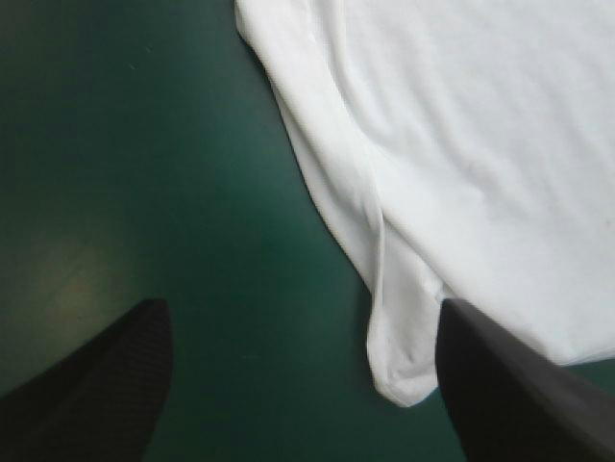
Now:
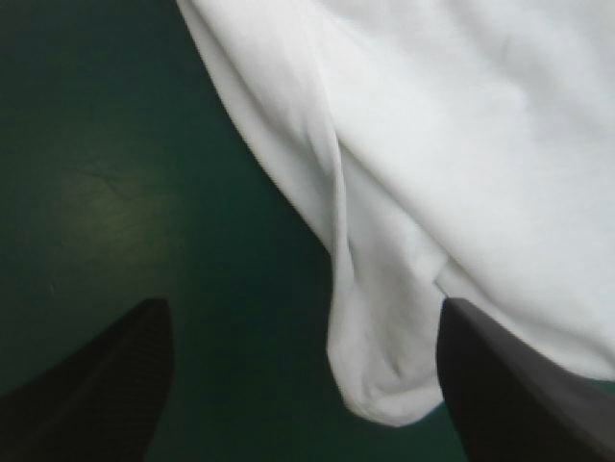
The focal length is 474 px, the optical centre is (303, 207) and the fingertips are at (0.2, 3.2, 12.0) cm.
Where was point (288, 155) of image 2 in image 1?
[347, 220]
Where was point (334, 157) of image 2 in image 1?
[380, 221]
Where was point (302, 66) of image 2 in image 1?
[363, 169]
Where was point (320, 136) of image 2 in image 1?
[372, 208]
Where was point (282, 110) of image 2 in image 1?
[350, 193]
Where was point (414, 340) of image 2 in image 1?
[422, 336]
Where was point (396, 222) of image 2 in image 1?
[413, 261]
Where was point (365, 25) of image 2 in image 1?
[392, 150]
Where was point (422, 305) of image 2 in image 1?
[428, 311]
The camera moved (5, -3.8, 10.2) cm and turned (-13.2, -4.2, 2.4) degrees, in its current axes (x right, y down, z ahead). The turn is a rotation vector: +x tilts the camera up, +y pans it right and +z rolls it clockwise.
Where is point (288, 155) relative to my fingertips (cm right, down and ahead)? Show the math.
In image 1: (347, 220)
Lens distortion: small
Corrected for the turn = (347, 220) rotated by (13.2, 4.2, -2.4) degrees = (382, 106)
Parallax in x = 382 - 288 = 94 px
Pixels from centre = 382 - 303 = 79 px
Depth = (focal length * move right - pixels from centre * move ahead) / parallax = (474 * 5 - 79 * 10.2) / 94 = (2370 - 805.8) / 94 = 1564.2 / 94 = 16.6 cm
Right of the camera = (x - centre x) * depth / focal length = (288 - 303) * 16.6 / 474 = -0.5 cm
Down from the camera = (y - centre y) * depth / focal length = (155 - 207) * 16.6 / 474 = -1.8 cm
From the fingertips = (right, down, depth) - fingertips = (-0.5, -1.8, 16.6) - (0.2, 3.2, 12.0) = (-0.7, -5.0, 4.6) cm
Is that point where the fingertips would close? no
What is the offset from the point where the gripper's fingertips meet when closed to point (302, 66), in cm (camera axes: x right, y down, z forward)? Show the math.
In image 1: (363, 169)
Lens distortion: small
Corrected for the turn = (363, 169) rotated by (13.2, 4.2, -2.4) degrees = (398, 50)
Parallax in x = 398 - 302 = 96 px
Pixels from centre = 398 - 303 = 95 px
Depth = (focal length * move right - pixels from centre * move ahead) / parallax = (474 * 5 - 95 * 10.2) / 96 = (2370 - 969) / 96 = 1401 / 96 = 14.6 cm
Right of the camera = (x - centre x) * depth / focal length = (302 - 303) * 14.6 / 474 = 0.0 cm
Down from the camera = (y - centre y) * depth / focal length = (66 - 207) * 14.6 / 474 = -4.3 cm
From the fingertips = (right, down, depth) - fingertips = (0.0, -4.3, 14.6) - (0.2, 3.2, 12.0) = (-0.2, -7.5, 2.6) cm
Is that point where the fingertips would close? no
